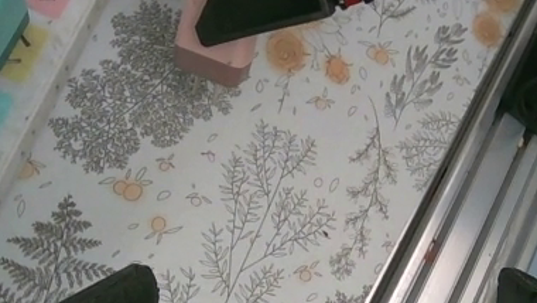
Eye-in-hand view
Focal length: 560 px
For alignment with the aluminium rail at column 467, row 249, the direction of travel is right.
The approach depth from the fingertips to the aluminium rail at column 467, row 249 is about 15.7 cm.
